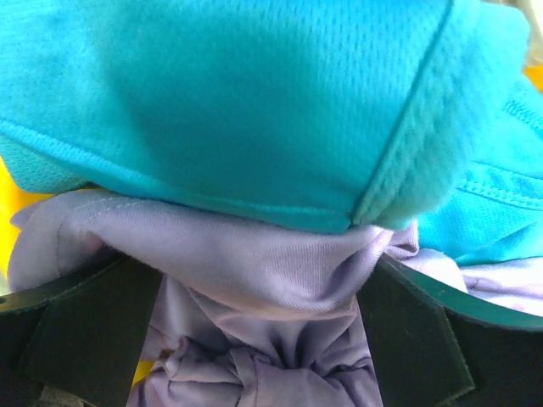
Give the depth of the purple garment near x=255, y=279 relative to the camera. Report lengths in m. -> The purple garment near x=255, y=279 sits about 0.094 m away.
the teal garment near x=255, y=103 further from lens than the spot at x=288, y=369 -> no
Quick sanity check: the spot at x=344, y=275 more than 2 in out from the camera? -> yes
